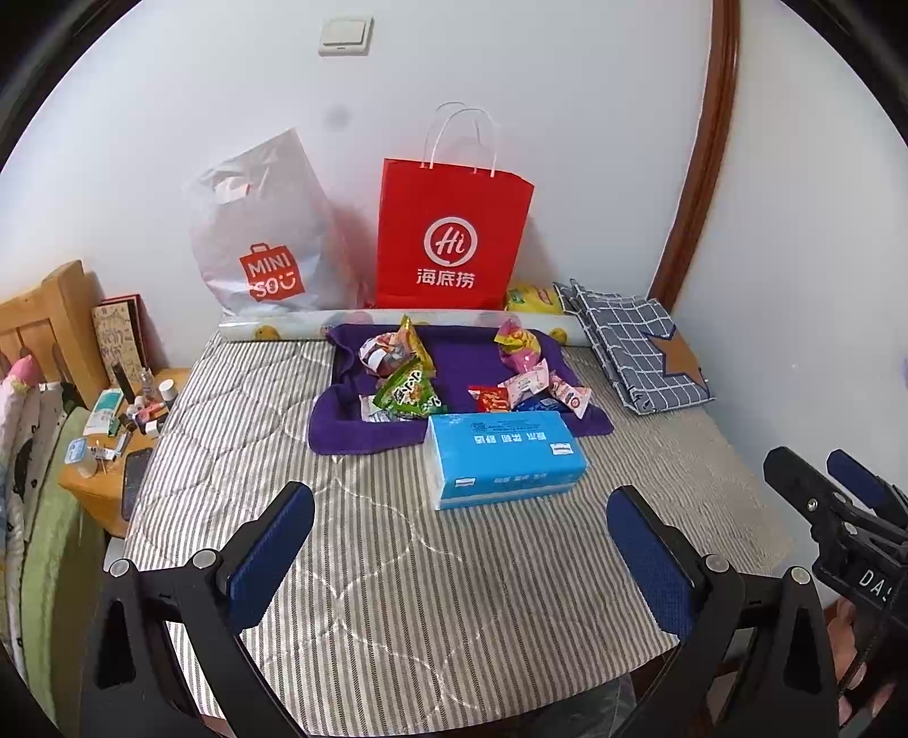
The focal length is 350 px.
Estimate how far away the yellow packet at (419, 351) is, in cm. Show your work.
Actual size ≈ 9.1 cm
Endpoints: (402, 319), (432, 376)
Apparent size = √((432 - 402)² + (376 - 319)²) = 64 px
Distance = focal length · actual size / apparent size = 350 · 9.1 / 64 = 49.8 cm
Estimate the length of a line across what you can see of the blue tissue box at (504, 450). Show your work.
Actual size ≈ 9.2 cm
Endpoints: (500, 413), (510, 500)
Apparent size = √((510 - 500)² + (500 - 413)²) = 88 px
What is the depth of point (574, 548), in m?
0.321
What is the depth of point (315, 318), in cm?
49.4
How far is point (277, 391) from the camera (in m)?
0.424
